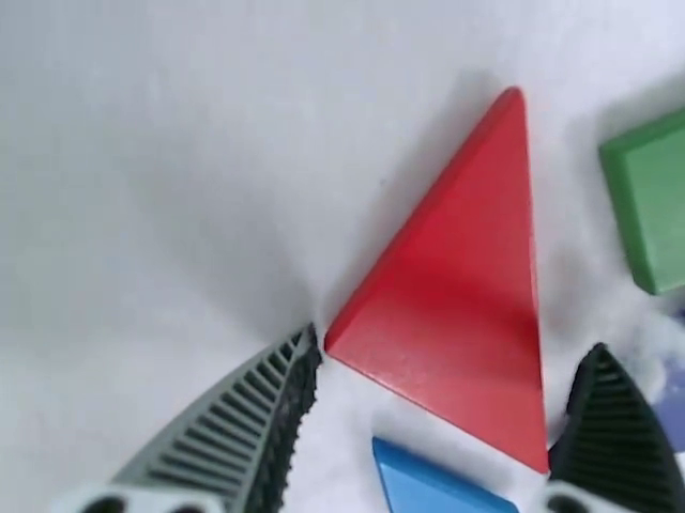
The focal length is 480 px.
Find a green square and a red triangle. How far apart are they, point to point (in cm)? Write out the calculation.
Green square: pixel (653, 208), depth ≈ 9.8 cm
Red triangle: pixel (455, 310), depth ≈ 10.8 cm
Difference across the image ≈ 4.3 cm
Depth difference = 10.8 - 9.8 = 1.0 cm
Straight-line distance = sqrt(difference across the image^2 + depth difference^2) = sqrt(4.3^2 + 1.0^2) = 4.4 cm
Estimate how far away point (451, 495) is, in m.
0.128
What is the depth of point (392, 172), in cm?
10.4
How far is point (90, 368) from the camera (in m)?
0.118
